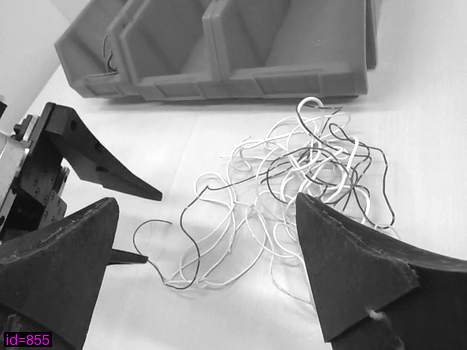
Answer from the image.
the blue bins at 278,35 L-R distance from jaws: 0.09 metres right
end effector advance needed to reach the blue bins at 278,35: 0.34 metres
